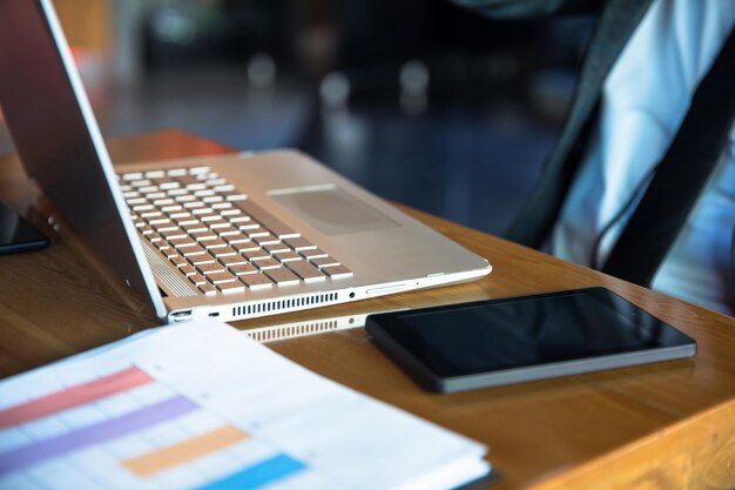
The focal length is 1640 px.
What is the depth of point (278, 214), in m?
1.274
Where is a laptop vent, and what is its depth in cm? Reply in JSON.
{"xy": [283, 304], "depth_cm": 108.9}
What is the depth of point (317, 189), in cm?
137.5
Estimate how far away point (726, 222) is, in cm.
154.7
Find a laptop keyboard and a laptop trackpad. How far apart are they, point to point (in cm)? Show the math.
Laptop keyboard: pixel (220, 233), depth ≈ 120.7 cm
Laptop trackpad: pixel (332, 210), depth ≈ 130.1 cm
Offset in the image plane ≈ 8.3 cm
Depth offset = 130.1 − 120.7 = 9.4 cm
Distance = √(offset in the image plane² + depth offset²) = √(8.3² + 9.4²) = 12.5 cm
